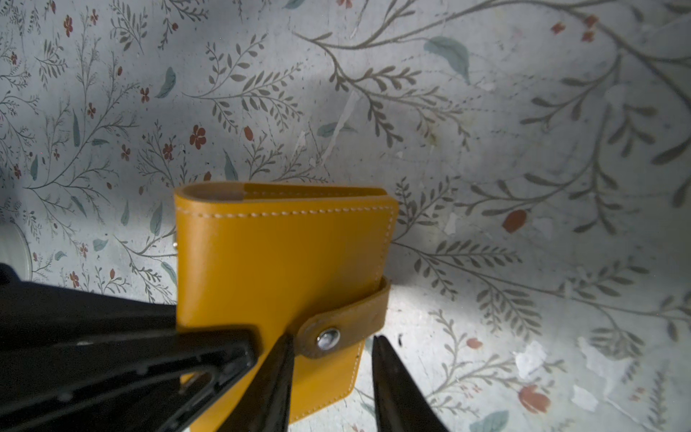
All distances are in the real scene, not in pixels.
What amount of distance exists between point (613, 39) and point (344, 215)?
12.0 centimetres

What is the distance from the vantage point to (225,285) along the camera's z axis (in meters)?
0.08

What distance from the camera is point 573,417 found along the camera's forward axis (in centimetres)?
10.9

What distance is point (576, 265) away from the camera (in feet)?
0.34

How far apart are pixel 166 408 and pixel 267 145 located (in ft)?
0.42

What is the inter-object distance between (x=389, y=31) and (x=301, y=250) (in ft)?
0.37

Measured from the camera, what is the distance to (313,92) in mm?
141

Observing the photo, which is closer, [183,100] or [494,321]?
[494,321]

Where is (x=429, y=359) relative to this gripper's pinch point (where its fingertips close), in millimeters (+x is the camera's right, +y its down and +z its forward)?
(53, 25, 37)

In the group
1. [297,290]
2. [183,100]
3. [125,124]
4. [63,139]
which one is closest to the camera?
[297,290]

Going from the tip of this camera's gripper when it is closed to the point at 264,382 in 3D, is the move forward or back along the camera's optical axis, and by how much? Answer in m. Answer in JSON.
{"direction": "back", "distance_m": 0.026}

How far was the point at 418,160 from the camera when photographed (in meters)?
0.12

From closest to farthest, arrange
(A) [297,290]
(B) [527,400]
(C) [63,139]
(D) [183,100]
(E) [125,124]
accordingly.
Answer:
(A) [297,290]
(B) [527,400]
(D) [183,100]
(E) [125,124]
(C) [63,139]

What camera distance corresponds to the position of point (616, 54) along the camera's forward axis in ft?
0.30

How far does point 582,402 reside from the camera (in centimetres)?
10.7

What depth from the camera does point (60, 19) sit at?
0.774 ft

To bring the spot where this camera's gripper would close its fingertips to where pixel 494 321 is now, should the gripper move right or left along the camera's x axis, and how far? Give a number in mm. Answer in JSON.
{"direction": "right", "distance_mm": 79}

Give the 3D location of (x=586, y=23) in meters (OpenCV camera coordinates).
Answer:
(0.098, -0.068, 0.094)

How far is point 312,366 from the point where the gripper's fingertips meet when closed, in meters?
0.01

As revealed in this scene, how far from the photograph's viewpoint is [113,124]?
0.723ft

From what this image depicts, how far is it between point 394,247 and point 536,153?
0.07 metres

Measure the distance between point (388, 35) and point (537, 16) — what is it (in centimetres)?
6.1

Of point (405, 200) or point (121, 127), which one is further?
point (121, 127)

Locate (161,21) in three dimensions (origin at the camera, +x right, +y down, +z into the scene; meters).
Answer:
(-0.130, -0.134, 0.183)

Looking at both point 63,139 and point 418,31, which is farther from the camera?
point 63,139

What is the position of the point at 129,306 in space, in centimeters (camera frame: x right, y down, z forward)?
(-7.1, 3.1, 8.4)

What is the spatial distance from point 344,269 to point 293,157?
0.08 metres
